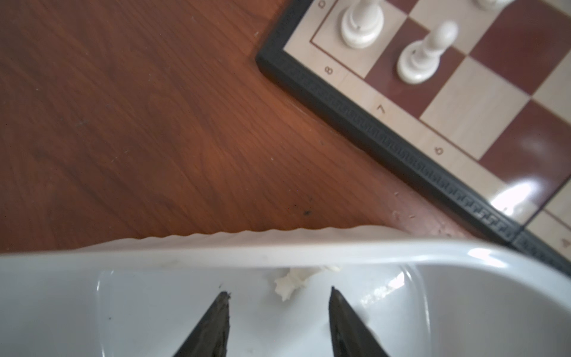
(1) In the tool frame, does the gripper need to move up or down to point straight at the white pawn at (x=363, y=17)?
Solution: It's up.
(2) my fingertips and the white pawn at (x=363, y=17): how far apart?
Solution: Around 12.5 cm, I'd say.
